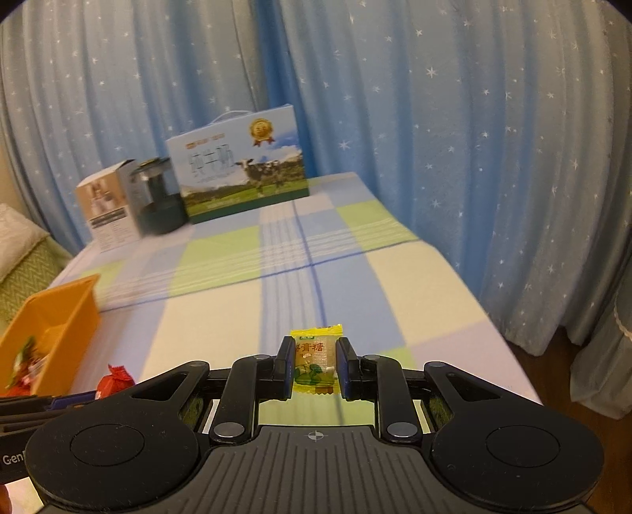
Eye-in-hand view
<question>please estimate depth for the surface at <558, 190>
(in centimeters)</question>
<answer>The surface at <558, 190> sits about 65.2 centimeters away.</answer>
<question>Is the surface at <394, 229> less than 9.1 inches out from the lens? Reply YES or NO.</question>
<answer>NO</answer>
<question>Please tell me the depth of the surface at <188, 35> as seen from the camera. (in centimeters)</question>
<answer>61.7 centimeters or so.</answer>
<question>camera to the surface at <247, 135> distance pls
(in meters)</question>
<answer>It's roughly 0.542 meters from the lens.</answer>
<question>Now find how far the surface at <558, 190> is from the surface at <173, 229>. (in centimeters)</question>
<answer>About 107.9 centimeters.</answer>
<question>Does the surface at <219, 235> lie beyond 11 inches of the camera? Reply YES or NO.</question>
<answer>YES</answer>
